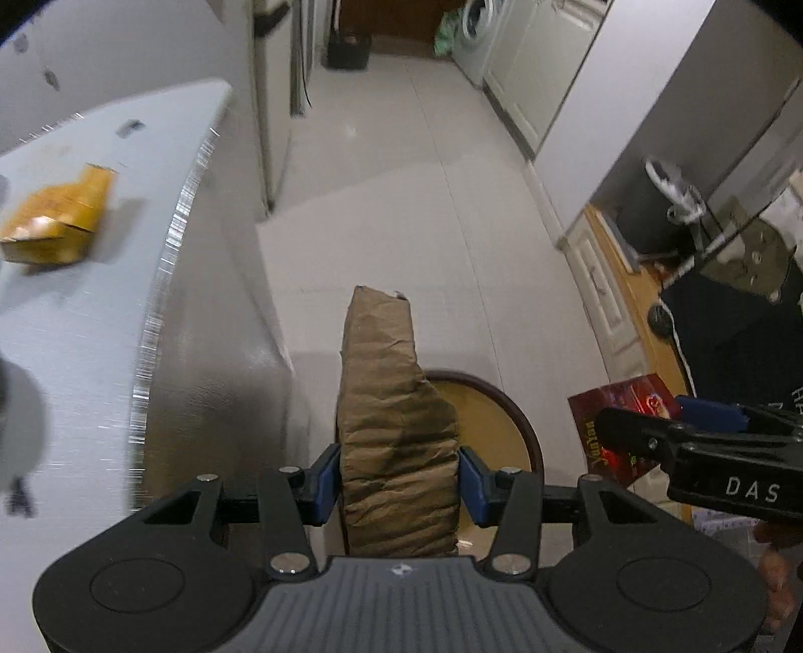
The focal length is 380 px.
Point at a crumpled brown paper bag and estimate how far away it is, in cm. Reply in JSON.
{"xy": [396, 417], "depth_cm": 12.6}
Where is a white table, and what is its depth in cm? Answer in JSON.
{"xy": [101, 351], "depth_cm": 16.1}
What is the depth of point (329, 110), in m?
1.47
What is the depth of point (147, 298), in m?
0.18
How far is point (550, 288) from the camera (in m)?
1.22
